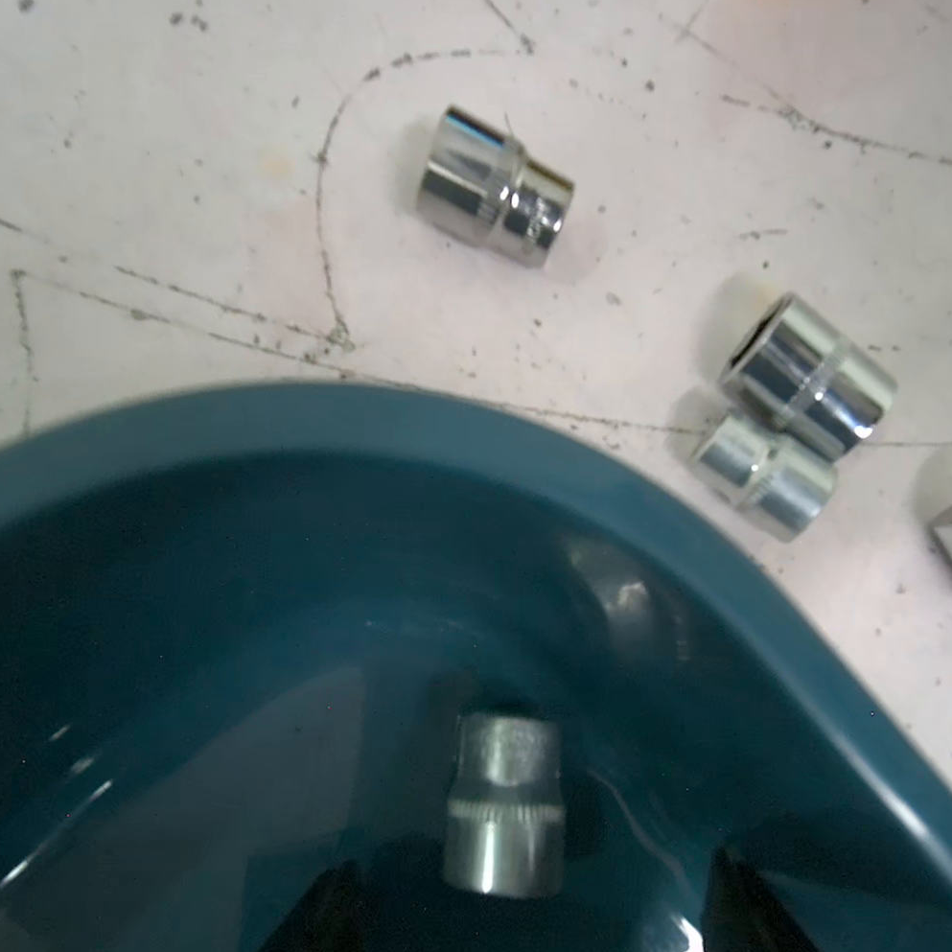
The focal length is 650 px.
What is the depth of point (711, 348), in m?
0.132
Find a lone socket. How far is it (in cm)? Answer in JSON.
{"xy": [505, 812], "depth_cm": 9.6}
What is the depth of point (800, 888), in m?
0.085
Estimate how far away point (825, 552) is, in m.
0.130
